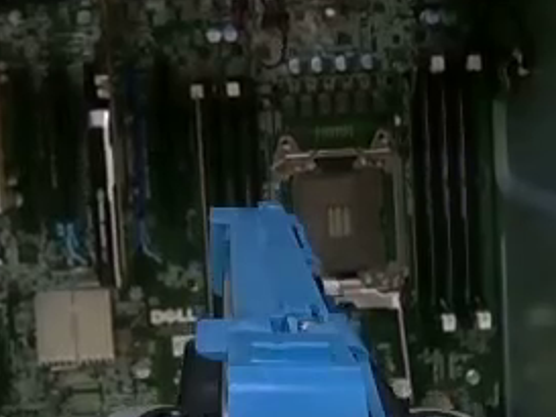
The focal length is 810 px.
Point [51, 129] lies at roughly 45.8 cm from the camera.
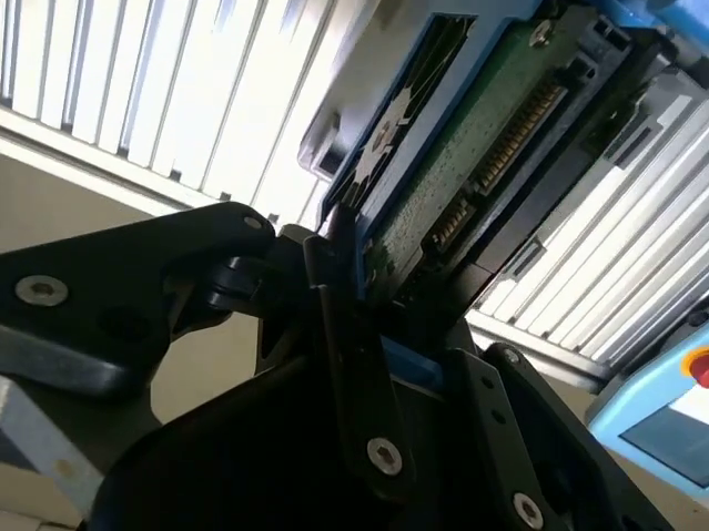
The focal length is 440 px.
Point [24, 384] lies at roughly 6.3 cm from the camera.
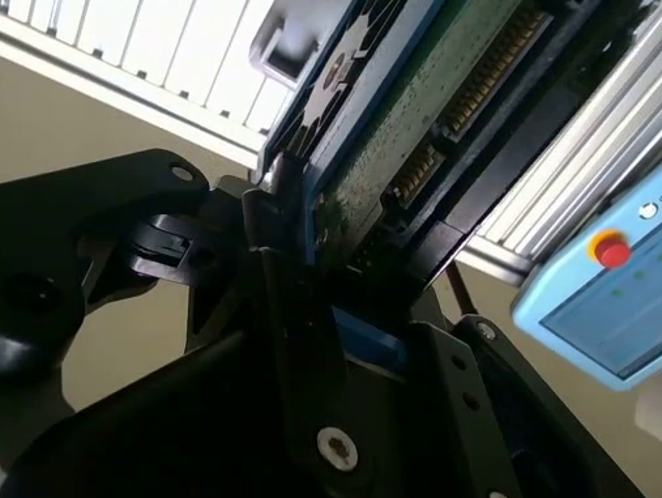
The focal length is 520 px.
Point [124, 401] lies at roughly 6.7 cm from the camera.
